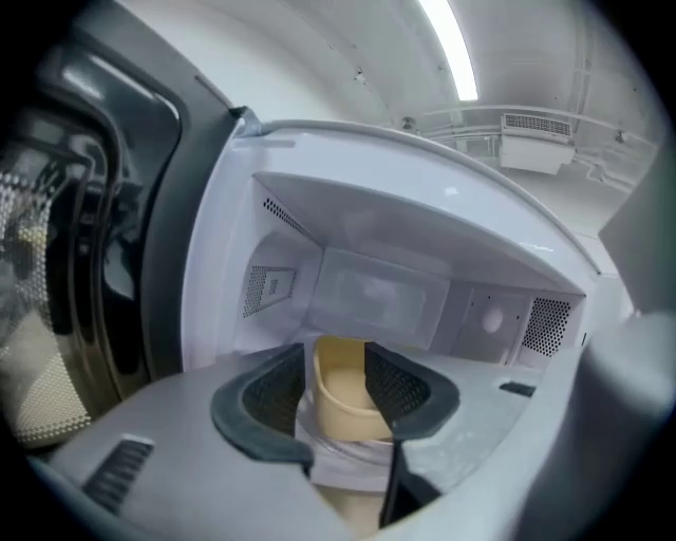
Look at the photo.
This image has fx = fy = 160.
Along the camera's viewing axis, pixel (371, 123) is 1868 mm out.
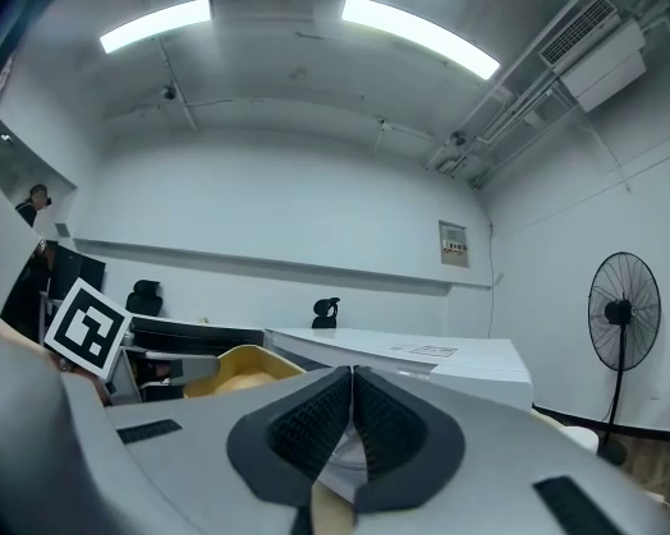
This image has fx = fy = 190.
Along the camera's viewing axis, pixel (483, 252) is 2240 mm out.
